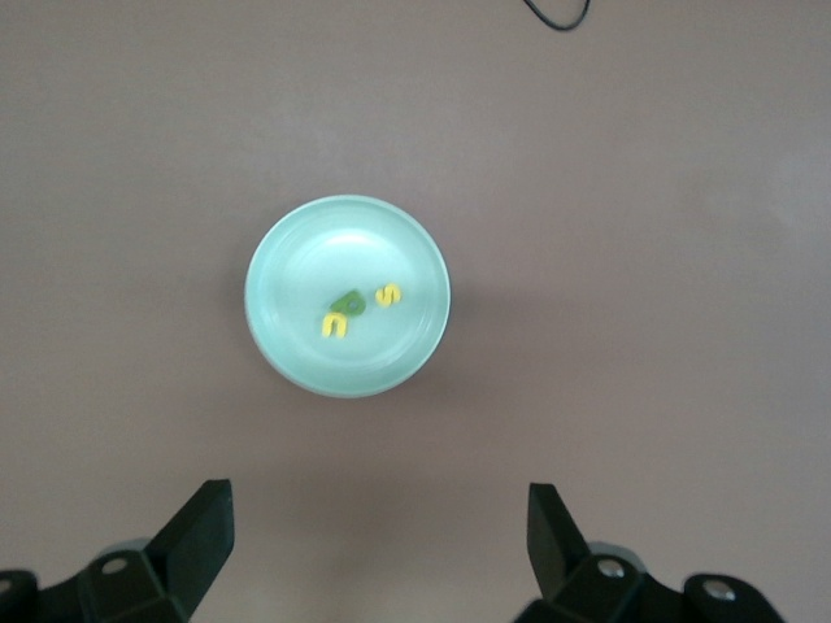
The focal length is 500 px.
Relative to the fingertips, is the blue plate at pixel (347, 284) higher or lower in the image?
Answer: higher
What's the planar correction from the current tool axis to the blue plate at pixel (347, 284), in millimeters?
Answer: left 58mm, up 48mm
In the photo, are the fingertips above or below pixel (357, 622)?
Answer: above
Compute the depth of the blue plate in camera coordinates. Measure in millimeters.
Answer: 511mm
